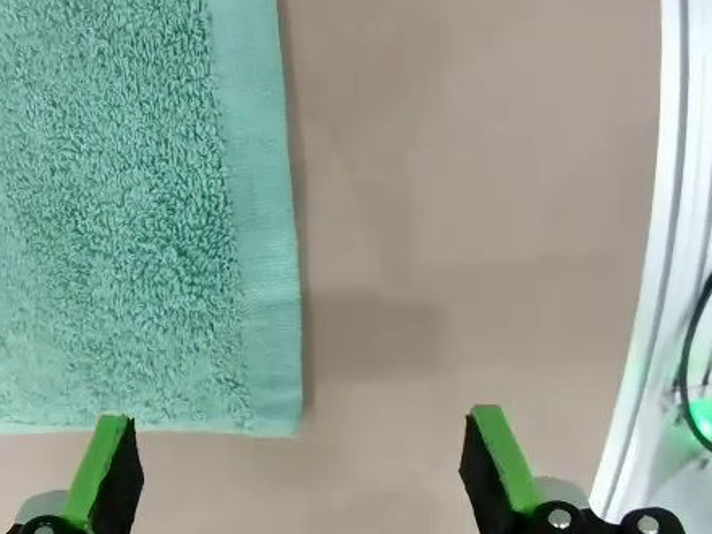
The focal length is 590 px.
> depth from camera for pixel [369, 224]
Give it in cm. Number only.
16.1
> Please tell me the depth of pixel [461, 196] as seen from the camera. Give it in cm. Number only.
16.0
> If I'm looking through this camera, how far away is pixel [340, 444], in cm? Number only.
19.0
